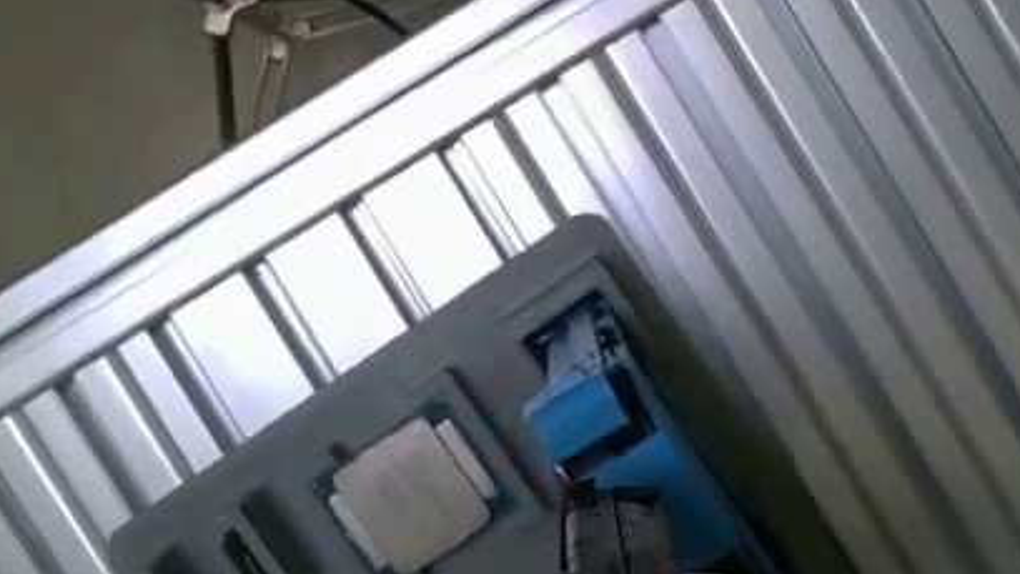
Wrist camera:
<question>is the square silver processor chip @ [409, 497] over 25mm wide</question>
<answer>Yes.</answer>
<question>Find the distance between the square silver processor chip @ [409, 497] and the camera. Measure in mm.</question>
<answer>325mm.</answer>
